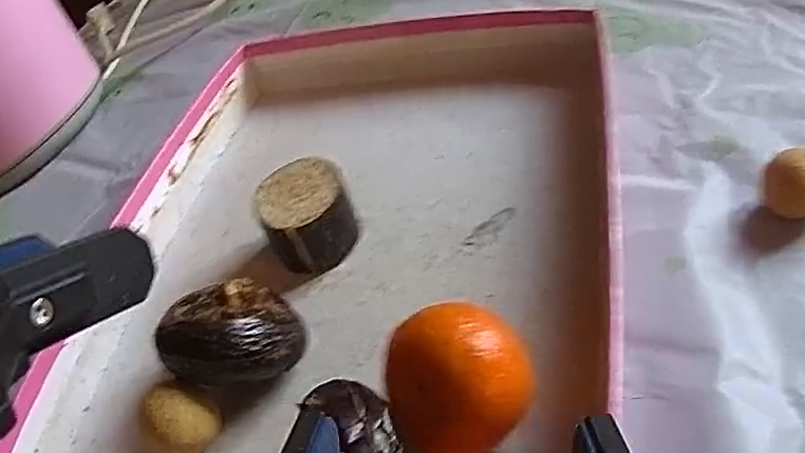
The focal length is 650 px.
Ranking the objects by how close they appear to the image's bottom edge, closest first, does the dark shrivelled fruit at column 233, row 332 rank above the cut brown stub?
yes
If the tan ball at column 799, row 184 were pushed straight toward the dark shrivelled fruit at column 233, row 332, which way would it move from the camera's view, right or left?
left
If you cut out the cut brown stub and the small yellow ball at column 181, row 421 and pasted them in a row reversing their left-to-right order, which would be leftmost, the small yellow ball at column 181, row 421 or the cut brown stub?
the cut brown stub
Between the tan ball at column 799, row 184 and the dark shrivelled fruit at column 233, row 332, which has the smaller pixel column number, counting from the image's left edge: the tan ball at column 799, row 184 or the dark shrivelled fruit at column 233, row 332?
the dark shrivelled fruit
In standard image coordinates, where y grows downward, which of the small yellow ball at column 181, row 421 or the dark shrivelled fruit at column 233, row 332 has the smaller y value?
the dark shrivelled fruit
